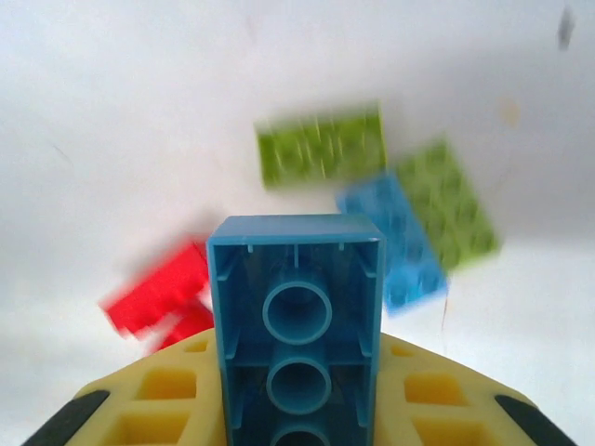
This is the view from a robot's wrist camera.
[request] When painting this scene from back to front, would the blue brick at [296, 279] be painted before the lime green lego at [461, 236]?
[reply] No
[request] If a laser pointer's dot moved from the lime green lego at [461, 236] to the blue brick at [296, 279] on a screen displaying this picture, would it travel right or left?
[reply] Left
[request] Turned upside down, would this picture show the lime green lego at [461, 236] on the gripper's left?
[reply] Yes
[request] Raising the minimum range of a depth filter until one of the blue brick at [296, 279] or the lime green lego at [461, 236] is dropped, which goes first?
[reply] The blue brick
